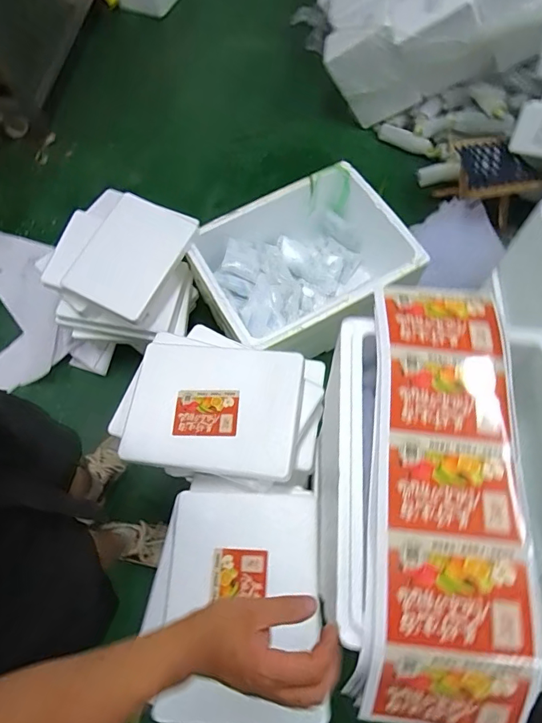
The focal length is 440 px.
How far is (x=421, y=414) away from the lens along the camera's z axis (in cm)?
48.3

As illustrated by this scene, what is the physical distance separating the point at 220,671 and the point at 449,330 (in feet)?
1.393

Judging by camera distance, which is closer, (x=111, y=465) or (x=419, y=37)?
(x=111, y=465)

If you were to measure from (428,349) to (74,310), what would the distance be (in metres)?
1.106

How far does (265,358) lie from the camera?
0.924 metres

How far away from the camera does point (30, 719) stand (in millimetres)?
329

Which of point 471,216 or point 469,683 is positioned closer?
point 469,683

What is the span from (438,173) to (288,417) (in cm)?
136.0

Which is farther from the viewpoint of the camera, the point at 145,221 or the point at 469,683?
the point at 145,221

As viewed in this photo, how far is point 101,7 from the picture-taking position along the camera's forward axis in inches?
83.61

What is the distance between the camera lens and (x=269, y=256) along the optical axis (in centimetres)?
145.6

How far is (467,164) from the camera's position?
5.157 ft

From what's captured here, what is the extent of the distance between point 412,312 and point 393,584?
0.996 feet

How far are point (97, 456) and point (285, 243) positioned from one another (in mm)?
907

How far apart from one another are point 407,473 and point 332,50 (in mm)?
1787

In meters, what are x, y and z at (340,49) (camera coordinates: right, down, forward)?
(0.259, -1.165, 1.657)

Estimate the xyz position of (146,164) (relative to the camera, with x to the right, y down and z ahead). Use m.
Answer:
(-0.570, -0.902, 2.029)

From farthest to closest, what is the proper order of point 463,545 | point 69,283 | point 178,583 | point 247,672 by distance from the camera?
point 69,283
point 178,583
point 463,545
point 247,672

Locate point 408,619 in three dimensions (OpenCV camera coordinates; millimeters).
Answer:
(127, 239, 411)

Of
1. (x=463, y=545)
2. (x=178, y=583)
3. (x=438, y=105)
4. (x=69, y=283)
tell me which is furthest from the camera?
(x=438, y=105)

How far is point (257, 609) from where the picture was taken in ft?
1.321

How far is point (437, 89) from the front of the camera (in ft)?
5.552

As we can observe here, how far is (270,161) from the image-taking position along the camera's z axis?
75.47 inches
